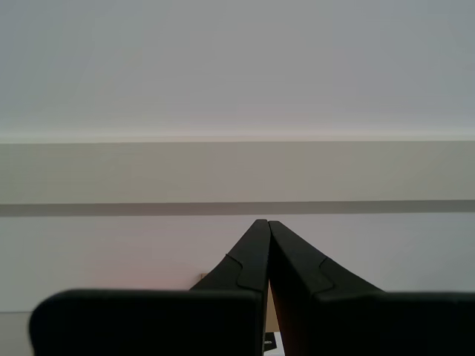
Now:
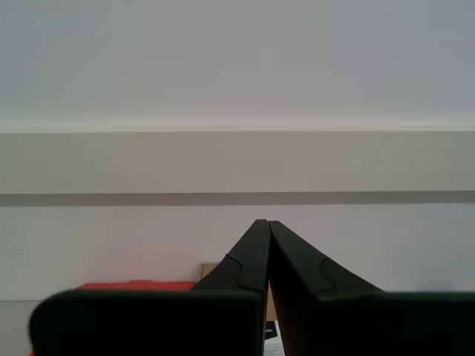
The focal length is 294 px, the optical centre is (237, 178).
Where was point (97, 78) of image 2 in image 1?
out of view
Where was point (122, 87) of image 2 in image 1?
out of view
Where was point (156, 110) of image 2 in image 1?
out of view
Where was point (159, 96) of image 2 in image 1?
out of view
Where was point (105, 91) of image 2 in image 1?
out of view
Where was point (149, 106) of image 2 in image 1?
out of view
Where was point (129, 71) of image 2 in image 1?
out of view
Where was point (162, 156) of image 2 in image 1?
out of view
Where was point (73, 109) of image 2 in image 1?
out of view
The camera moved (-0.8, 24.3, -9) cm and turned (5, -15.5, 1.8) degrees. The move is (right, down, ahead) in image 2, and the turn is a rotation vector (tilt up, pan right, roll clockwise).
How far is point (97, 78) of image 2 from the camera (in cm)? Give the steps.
Same point in image 1: out of view, so can't triangulate
Depth ≈ 30.6 cm
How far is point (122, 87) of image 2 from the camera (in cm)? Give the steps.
Same point in image 1: out of view, so can't triangulate
Depth ≈ 30.9 cm
